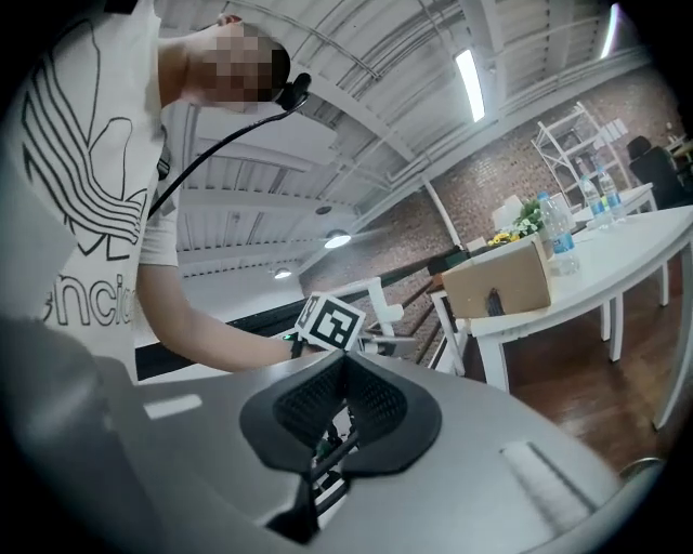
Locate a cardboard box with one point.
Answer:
(499, 280)

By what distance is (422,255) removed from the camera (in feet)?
8.701

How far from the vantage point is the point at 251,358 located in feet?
0.787

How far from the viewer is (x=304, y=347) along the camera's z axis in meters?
0.226

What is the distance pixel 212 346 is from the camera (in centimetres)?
22.0
